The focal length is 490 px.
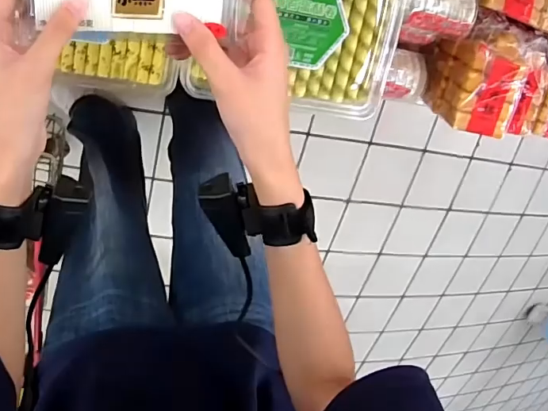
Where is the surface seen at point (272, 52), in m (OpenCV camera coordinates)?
(0.001, -0.106, 0.330)

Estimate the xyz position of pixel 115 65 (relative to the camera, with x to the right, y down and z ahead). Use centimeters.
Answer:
(-18.3, -16.1, 53.0)

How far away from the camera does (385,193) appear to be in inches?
62.27

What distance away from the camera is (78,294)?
0.634m

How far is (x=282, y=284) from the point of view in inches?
16.25

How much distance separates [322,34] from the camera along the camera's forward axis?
19.69 inches

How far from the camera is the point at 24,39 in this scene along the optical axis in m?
0.291

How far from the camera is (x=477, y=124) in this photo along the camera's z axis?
72.2 centimetres

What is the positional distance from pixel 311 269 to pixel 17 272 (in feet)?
0.775

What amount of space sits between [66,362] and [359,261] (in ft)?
4.325

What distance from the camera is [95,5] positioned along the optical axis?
29.2 centimetres

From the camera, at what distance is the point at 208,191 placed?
40.1 centimetres

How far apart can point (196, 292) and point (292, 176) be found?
33.6 centimetres

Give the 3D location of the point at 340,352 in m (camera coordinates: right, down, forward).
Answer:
(0.062, 0.132, 0.423)

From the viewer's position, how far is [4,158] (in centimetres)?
28.4
